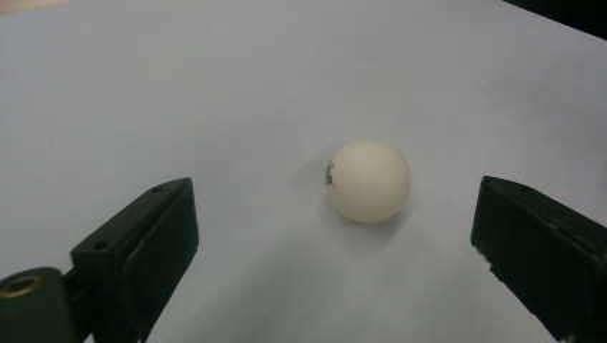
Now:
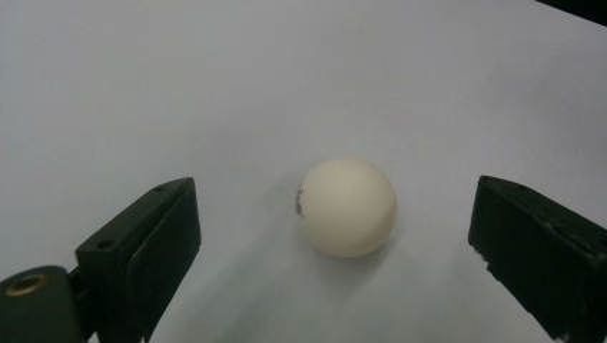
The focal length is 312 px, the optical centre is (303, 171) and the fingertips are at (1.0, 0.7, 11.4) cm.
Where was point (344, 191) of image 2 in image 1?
[368, 165]
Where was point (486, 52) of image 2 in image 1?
[489, 59]
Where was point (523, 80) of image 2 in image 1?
[523, 86]
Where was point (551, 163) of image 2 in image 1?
[549, 158]
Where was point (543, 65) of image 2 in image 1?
[542, 72]
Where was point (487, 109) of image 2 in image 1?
[490, 110]
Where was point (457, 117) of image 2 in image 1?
[463, 116]
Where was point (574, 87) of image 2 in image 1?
[571, 93]
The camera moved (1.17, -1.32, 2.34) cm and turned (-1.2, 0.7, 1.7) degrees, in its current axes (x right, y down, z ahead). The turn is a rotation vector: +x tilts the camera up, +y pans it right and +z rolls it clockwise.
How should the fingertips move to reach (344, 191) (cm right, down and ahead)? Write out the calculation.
Same point in image 1: (368, 165)
Lens distortion: small
Corrected for the turn = (368, 165) rotated by (1.2, -0.7, -1.7) degrees = (364, 157)
Parallax in y = 157 - 191 = -34 px
Pixels from centre = 157 - 171 = -14 px
Depth = (focal length × move down - pixels from centre × move ahead) / parallax = (312 × (-1.32) - (-14) × 2.34) / (-34) = (-411.84 - (-32.76)) / (-34) = -379.08 / (-34) = 11.1 cm
Right of the camera = (x - centre x) × depth / focal length = (344 - 303) × 11.1 / 312 = 1.5 cm
Down from the camera = (y - centre y) × depth / focal length = (191 - 171) × 11.1 / 312 = 0.7 cm
Offset = (right, down, depth) - fingertips = (1.5, 0.7, 11.1) - (1.0, 0.7, 11.4) = (0.5, 0.0, -0.3) cm
Between the fingers? yes
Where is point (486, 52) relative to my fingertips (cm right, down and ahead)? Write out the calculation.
Same point in image 1: (489, 59)
Lens distortion: small
Corrected for the turn = (489, 59) rotated by (1.2, -0.7, -1.7) degrees = (482, 47)
Parallax in y = 47 - 52 = -5 px, too small to triangulate
Depth ≈ 24.8 cm
Right of the camera ≈ 14.7 cm
Down from the camera ≈ -9.6 cm
Offset = (right, down, depth) - fingertips = (14.7, -9.6, 24.8) - (1.0, 0.7, 11.4) = (13.7, -10.3, 13.4) cm
Between the fingers? no
